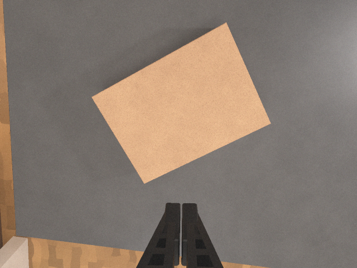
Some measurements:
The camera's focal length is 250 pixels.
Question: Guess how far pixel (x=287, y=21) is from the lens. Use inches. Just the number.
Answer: 14.4

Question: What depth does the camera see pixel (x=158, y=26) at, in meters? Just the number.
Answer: 0.373

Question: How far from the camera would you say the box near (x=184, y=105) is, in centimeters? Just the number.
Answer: 34.8

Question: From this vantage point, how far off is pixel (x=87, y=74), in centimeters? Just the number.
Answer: 39.5

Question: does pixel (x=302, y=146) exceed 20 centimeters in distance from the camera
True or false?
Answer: true

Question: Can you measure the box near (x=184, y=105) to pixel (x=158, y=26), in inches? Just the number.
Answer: 5.0

